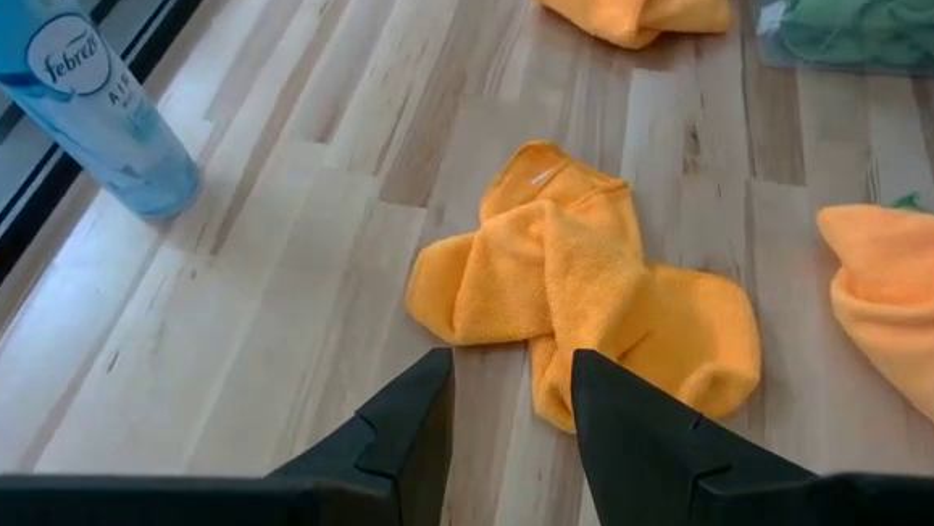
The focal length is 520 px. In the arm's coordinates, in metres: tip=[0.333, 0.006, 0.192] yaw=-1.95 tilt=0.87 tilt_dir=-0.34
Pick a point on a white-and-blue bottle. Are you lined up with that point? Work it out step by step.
White-and-blue bottle: pixel (25, 33)
Going straight down, the gripper lands at: (510, 504)
Offset right in the image: about -0.226 m
Offset up in the image: about 0.193 m
Image right, in the arm's axes = (cos(yaw), sin(yaw)) = (cos(-1.95), sin(-1.95)) = (-0.370, -0.929)
Image up, in the arm's axes = (-sin(yaw), cos(yaw)) = (0.929, -0.370)
Move = offset right * image right + offset up * image up = -0.226 * (-0.370, -0.929) + 0.193 * (0.929, -0.370) = (0.263, 0.139) m
New position = tip + move = (0.333, 0.006) + (0.263, 0.139) = (0.596, 0.145) m
Distance to move = sqrt(0.263^2 + 0.139^2) = 0.297 m
Lined up (within 0.02 m)? 0.297 >= 0.02, so no
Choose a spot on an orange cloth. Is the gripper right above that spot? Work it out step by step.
Orange cloth: pixel (544, 279)
Going straight down, the gripper lands at: (510, 504)
Offset right in the image: about 0.025 m
Offset up in the image: about 0.121 m
Image right, in the arm's axes = (cos(yaw), sin(yaw)) = (cos(-1.95), sin(-1.95)) = (-0.370, -0.929)
Image up, in the arm's axes = (-sin(yaw), cos(yaw)) = (0.929, -0.370)
Move = offset right * image right + offset up * image up = 0.025 * (-0.370, -0.929) + 0.121 * (0.929, -0.370) = (0.103, -0.068) m
New position = tip + move = (0.333, 0.006) + (0.103, -0.068) = (0.436, -0.062) m
Distance to move = sqrt(0.103^2 + (-0.068)^2) = 0.123 m
Lined up (within 0.02 m)? 0.123 >= 0.02, so no
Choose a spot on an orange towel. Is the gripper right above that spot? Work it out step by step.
Orange towel: pixel (602, 15)
Going straight down, the gripper lands at: (510, 504)
Offset right in the image: about 0.093 m
Offset up in the image: about 0.375 m
Image right, in the arm's axes = (cos(yaw), sin(yaw)) = (cos(-1.95), sin(-1.95)) = (-0.370, -0.929)
Image up, in the arm's axes = (-sin(yaw), cos(yaw)) = (0.929, -0.370)
Move = offset right * image right + offset up * image up = 0.093 * (-0.370, -0.929) + 0.375 * (0.929, -0.370) = (0.314, -0.225) m
New position = tip + move = (0.333, 0.006) + (0.314, -0.225) = (0.647, -0.219) m
Distance to move = sqrt(0.314^2 + (-0.225)^2) = 0.386 m
Lined up (within 0.02 m)? 0.386 >= 0.02, so no
